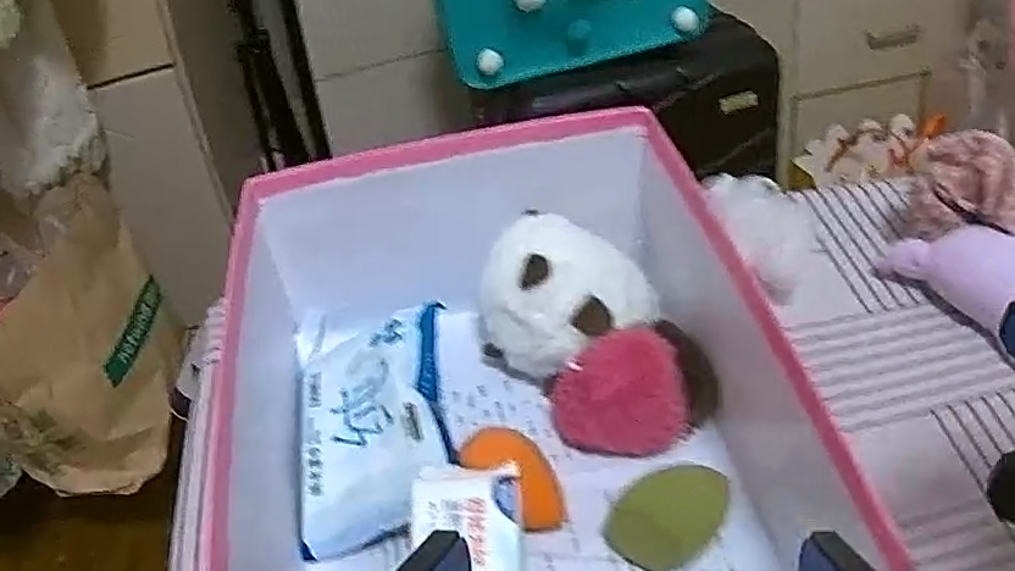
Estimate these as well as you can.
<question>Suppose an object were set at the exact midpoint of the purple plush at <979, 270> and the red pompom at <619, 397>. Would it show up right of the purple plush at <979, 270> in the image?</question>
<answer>No</answer>
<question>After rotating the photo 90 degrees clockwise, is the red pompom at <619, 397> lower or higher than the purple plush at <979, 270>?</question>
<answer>Higher</answer>
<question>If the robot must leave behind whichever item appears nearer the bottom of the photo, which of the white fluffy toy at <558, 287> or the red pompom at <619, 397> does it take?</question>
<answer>The white fluffy toy</answer>
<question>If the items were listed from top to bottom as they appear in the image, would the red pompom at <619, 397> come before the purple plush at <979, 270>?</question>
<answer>No</answer>
